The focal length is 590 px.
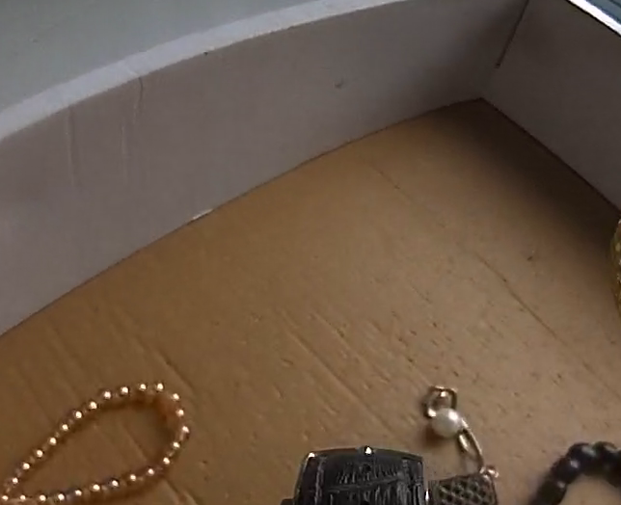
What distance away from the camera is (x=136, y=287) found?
0.252 metres

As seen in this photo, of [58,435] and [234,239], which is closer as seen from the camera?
[58,435]

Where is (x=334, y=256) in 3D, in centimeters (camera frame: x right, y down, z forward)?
(1.1, 0.2, 28.0)

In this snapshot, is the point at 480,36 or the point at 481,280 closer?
the point at 481,280

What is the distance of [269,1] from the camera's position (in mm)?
457

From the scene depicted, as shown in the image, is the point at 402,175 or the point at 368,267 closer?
the point at 368,267

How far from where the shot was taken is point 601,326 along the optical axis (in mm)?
283

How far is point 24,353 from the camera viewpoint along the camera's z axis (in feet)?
0.733

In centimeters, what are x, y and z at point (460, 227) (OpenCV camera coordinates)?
(7.9, -1.4, 30.8)

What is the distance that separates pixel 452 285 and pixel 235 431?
12.7 cm

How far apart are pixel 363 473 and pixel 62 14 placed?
1.466 feet

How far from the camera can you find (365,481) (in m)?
0.080

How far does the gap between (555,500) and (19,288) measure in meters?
0.232

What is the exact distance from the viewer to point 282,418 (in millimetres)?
223

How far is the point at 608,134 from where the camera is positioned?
0.338m

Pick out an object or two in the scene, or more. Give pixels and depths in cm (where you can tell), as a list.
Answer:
- clasp (446, 418): 22.6 cm
- box (259, 47): 23.0 cm
- pearl necklace (89, 494)

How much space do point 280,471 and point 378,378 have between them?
0.059 meters

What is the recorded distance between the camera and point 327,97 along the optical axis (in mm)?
289
